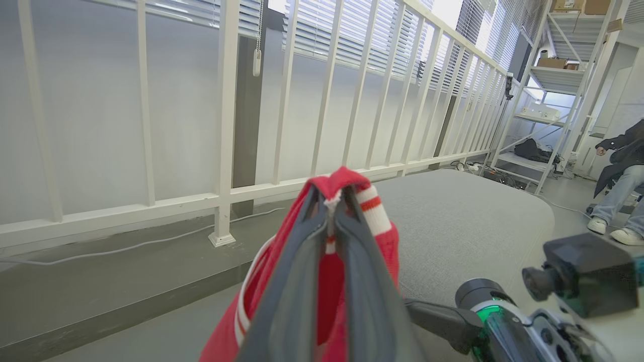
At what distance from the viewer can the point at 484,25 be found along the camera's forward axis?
2.097 metres

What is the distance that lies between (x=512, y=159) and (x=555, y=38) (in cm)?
154.3

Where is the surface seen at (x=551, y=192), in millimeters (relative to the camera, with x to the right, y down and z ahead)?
(2464, 216, 2518)

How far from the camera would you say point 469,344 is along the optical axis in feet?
0.490

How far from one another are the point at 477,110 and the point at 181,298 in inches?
109.18

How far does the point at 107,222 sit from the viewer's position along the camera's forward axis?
59.3 centimetres

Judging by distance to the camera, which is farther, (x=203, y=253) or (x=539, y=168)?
(x=539, y=168)

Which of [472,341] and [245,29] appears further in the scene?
[245,29]

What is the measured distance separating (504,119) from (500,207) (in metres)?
2.841

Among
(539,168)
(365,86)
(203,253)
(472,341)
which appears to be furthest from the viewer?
(539,168)

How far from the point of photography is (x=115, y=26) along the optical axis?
659mm

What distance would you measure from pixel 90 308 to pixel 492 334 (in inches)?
30.95

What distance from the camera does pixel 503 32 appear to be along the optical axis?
2428 millimetres

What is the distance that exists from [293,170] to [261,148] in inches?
9.07

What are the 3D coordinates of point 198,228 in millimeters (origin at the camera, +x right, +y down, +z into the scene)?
(-453, 208, 902)

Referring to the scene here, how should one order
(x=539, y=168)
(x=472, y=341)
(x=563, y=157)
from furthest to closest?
(x=563, y=157) → (x=539, y=168) → (x=472, y=341)

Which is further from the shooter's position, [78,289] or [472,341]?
[78,289]

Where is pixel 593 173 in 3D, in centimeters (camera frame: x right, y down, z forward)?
(341.3, 0.8, 288.0)

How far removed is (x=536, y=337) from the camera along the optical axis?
0.146 metres

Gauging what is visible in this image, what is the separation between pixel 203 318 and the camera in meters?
0.649

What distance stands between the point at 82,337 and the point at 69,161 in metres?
0.486

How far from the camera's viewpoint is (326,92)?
38.38 inches

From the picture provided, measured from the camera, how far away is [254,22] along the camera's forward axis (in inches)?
31.22
